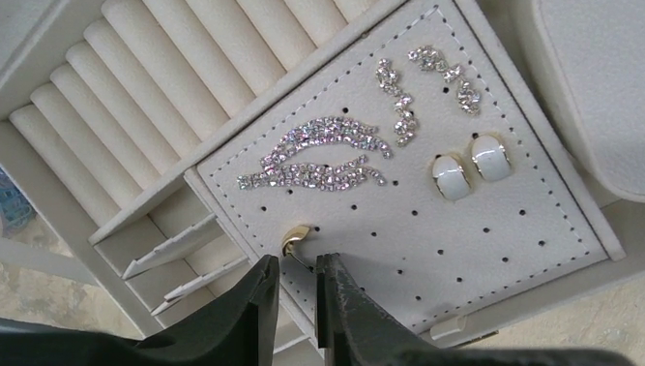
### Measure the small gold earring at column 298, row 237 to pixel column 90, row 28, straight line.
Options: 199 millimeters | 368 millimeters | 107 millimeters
107 millimeters

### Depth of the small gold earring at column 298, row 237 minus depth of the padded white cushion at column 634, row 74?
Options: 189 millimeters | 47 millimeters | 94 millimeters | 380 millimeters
47 millimeters

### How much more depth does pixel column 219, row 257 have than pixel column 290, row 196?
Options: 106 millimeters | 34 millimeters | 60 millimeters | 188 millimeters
60 millimeters

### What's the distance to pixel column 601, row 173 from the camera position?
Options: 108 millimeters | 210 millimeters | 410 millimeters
108 millimeters

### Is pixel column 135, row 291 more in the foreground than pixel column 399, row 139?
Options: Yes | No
No

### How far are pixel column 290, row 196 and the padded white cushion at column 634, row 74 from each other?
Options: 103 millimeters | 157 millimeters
103 millimeters

